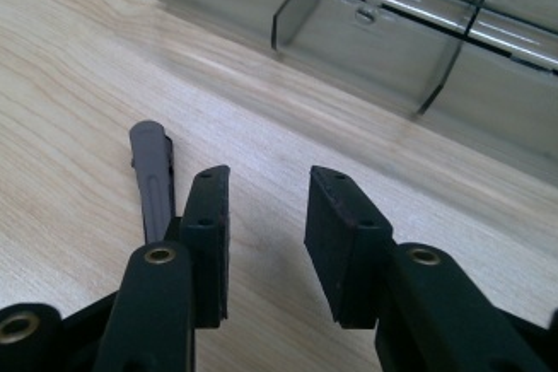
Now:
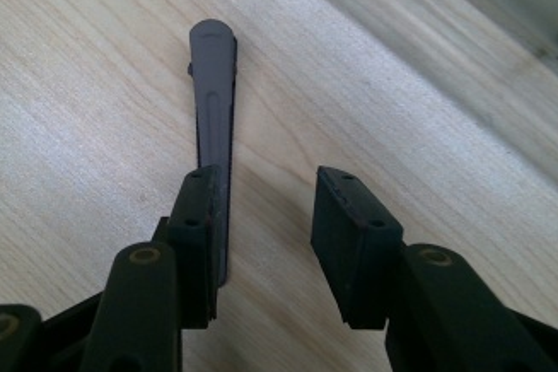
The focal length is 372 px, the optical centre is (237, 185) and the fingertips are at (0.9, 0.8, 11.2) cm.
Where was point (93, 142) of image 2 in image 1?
[47, 239]
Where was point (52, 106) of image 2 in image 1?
[11, 213]
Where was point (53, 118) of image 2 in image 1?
[11, 223]
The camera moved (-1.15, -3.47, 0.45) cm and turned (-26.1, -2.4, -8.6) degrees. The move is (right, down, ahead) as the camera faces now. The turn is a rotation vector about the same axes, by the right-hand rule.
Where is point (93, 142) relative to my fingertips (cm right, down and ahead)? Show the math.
Match in image 1: (47, 239)
Lens distortion: small
With the camera's turn undone = (47, 239) rotated by (26.1, 2.4, 8.6) degrees = (63, 37)
Parallax in y = 37 - 142 = -105 px
Pixels from centre = 37 - 185 = -148 px
Depth = (focal length * move down - pixels from centre * move ahead) / parallax = (372 * (-3.47) - (-148) * 0.45) / (-105) = (-1290.84 - (-66.6)) / (-105) = -1224.24 / (-105) = 11.7 cm
Right of the camera = (x - centre x) * depth / focal length = (93 - 237) * 11.7 / 372 = -4.5 cm
Down from the camera = (y - centre y) * depth / focal length = (142 - 185) * 11.7 / 372 = -1.4 cm
From the fingertips = (right, down, depth) - fingertips = (-4.5, -1.4, 11.7) - (0.9, 0.8, 11.2) = (-5.4, -2.2, 0.5) cm
Would the fingertips close on that exact spot? no
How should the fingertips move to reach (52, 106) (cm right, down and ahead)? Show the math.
Match in image 1: (11, 213)
Lens distortion: small
With the camera's turn undone = (11, 213) rotated by (26.1, 2.4, 8.6) degrees = (23, 1)
Parallax in y = 1 - 106 = -105 px
Pixels from centre = 1 - 185 = -184 px
Depth = (focal length * move down - pixels from centre * move ahead) / parallax = (372 * (-3.47) - (-184) * 0.45) / (-105) = (-1290.84 - (-82.8)) / (-105) = -1208.04 / (-105) = 11.5 cm
Right of the camera = (x - centre x) * depth / focal length = (52 - 237) * 11.5 / 372 = -5.7 cm
Down from the camera = (y - centre y) * depth / focal length = (106 - 185) * 11.5 / 372 = -2.4 cm
From the fingertips = (right, down, depth) - fingertips = (-5.7, -2.4, 11.5) - (0.9, 0.8, 11.2) = (-6.6, -3.2, 0.3) cm
Would the fingertips close on that exact spot? no
